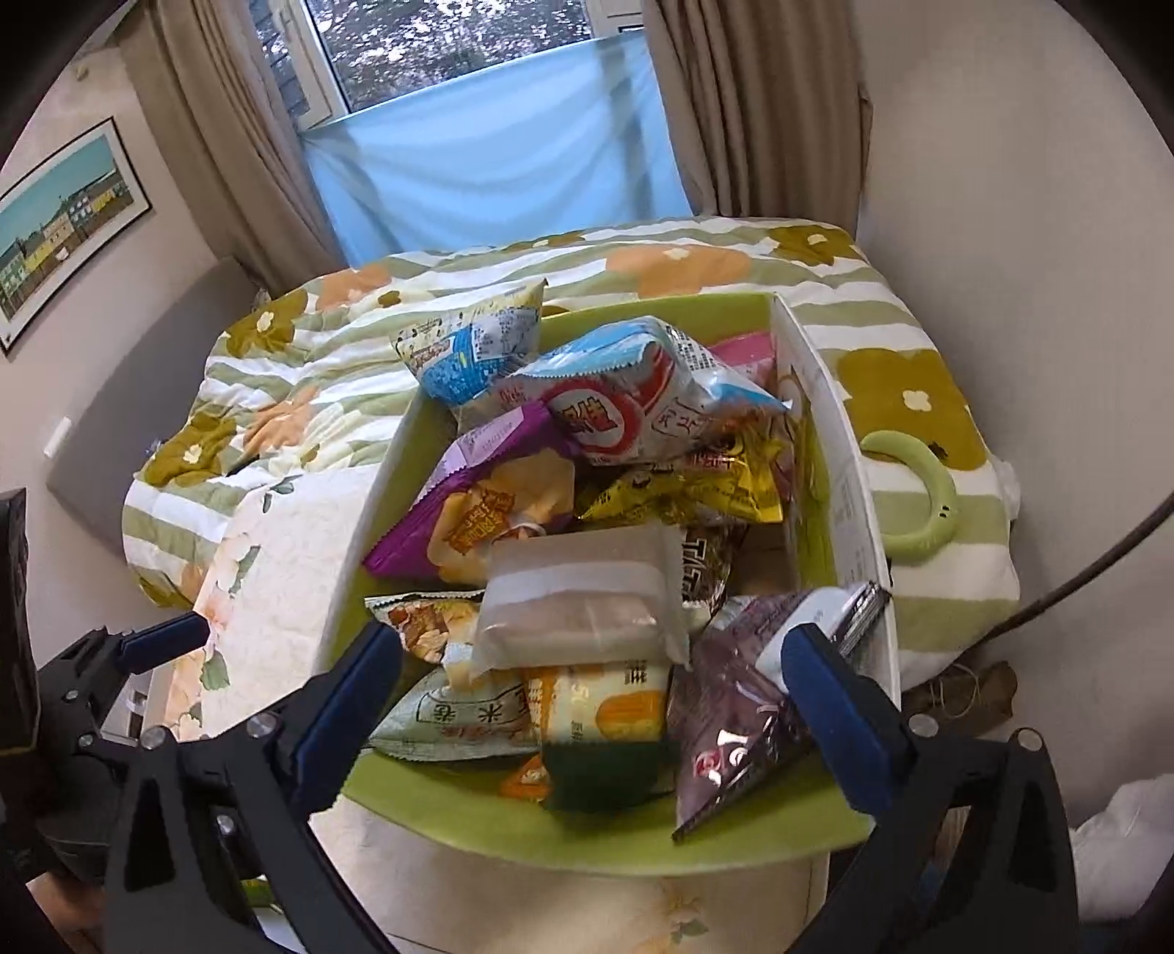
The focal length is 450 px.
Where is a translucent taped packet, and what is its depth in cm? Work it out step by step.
Pixel: (579, 595)
Edges: (483, 598), (681, 592)
Size in pixels = √((681 - 483)² + (598 - 592)²) = 198 px
Physical size ≈ 9.1 cm
Depth = focal length × physical size / size in pixels = 450 × 9.1 / 198 = 20.7 cm
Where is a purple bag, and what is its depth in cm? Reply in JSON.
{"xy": [469, 505], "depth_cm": 23.0}
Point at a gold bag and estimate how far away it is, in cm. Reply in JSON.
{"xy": [682, 492], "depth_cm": 23.9}
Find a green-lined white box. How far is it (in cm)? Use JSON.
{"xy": [602, 837], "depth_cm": 13.2}
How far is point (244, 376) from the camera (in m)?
0.94
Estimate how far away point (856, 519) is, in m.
0.17
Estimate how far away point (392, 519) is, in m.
0.25
